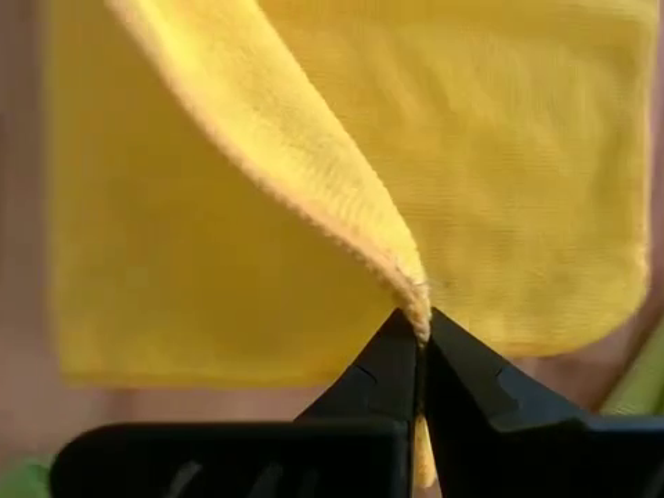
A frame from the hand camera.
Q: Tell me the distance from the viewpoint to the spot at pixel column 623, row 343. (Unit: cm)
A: roughly 19.1 cm
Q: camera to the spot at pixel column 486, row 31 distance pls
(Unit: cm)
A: roughly 16.4 cm
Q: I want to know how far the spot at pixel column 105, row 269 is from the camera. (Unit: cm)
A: roughly 16.4 cm
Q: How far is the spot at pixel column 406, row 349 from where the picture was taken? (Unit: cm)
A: roughly 8.0 cm
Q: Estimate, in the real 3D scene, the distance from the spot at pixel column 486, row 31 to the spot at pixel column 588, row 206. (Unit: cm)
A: roughly 8.0 cm
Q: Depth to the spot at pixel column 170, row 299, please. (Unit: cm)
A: roughly 16.4 cm
